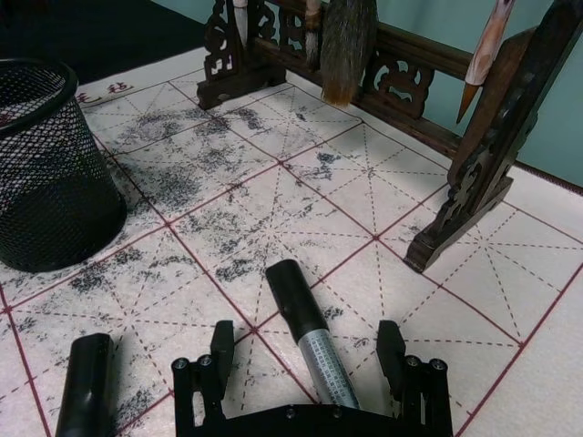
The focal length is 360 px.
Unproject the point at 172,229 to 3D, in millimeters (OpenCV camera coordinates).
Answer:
(-82, 7, 244)

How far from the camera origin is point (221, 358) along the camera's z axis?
0.144 m

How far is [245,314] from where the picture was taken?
7.89 inches

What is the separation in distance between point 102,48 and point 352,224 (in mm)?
412

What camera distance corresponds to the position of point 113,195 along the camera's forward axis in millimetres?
238

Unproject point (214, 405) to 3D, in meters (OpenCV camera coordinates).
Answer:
(-0.028, 0.067, 0.127)

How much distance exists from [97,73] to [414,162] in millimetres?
362

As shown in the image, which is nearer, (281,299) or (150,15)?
(281,299)

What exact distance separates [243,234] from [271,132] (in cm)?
12.2

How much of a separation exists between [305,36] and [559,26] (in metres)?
0.159

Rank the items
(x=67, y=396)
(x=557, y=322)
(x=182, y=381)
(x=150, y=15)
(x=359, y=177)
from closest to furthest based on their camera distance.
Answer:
(x=182, y=381) → (x=67, y=396) → (x=557, y=322) → (x=359, y=177) → (x=150, y=15)

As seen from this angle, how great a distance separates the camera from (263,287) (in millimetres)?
213

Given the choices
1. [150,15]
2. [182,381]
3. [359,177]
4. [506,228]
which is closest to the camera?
[182,381]

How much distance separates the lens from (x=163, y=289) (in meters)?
0.211

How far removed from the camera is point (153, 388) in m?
0.173

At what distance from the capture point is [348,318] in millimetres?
199

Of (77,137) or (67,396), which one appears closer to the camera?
(67,396)

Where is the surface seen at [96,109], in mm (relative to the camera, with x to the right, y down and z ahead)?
(-195, -109, 353)

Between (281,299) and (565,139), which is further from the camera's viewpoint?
(565,139)

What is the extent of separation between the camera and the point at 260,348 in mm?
187

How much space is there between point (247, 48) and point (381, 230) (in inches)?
8.10

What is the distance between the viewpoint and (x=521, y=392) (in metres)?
0.170
